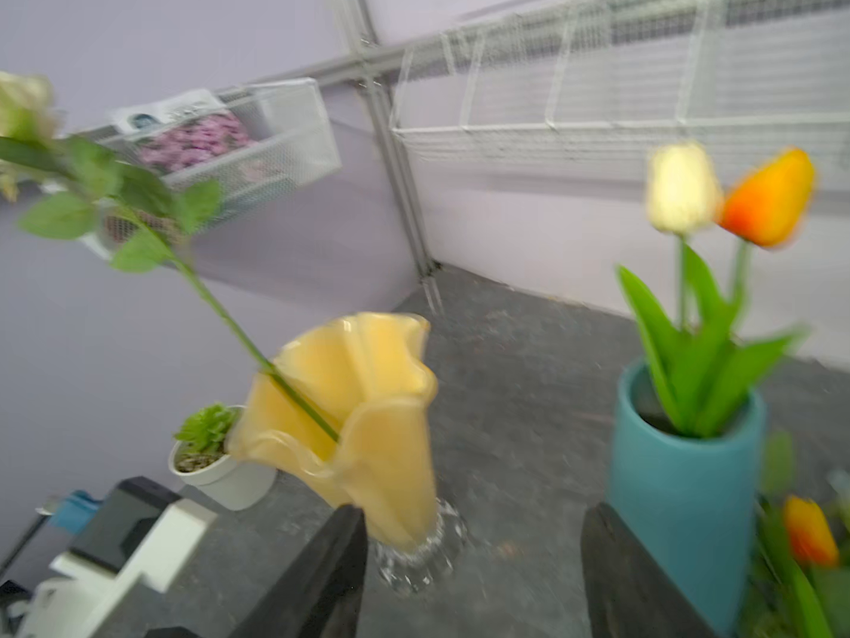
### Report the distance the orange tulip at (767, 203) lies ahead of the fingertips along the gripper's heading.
13.4 cm.

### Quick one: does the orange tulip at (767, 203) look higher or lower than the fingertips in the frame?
Higher.

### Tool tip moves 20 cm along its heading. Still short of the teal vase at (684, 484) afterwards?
No.

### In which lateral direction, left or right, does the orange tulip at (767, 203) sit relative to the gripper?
Right.

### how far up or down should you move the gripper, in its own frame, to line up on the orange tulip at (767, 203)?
Up 4.1 cm.

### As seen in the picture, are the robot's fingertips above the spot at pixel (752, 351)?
No.

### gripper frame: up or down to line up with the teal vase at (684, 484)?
Down.

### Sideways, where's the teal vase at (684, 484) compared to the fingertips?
Right 11.0 cm.

